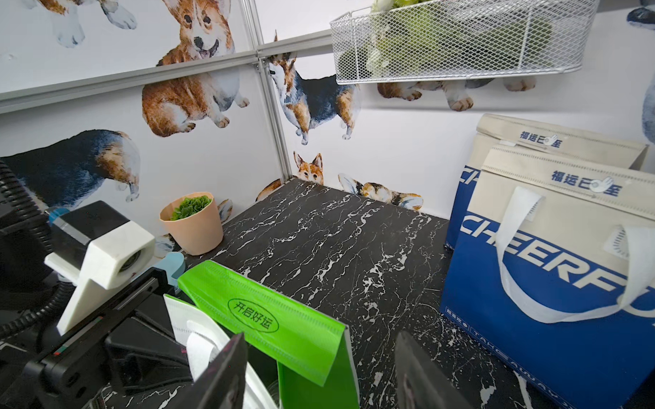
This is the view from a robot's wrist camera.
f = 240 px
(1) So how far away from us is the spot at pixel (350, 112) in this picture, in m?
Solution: ~0.704 m.
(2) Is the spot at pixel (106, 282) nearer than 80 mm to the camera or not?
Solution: No.
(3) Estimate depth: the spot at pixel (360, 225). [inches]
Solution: ~25.5 in.
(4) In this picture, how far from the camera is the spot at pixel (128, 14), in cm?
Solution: ~54.5 cm.
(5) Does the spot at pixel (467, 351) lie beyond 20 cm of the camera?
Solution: Yes.
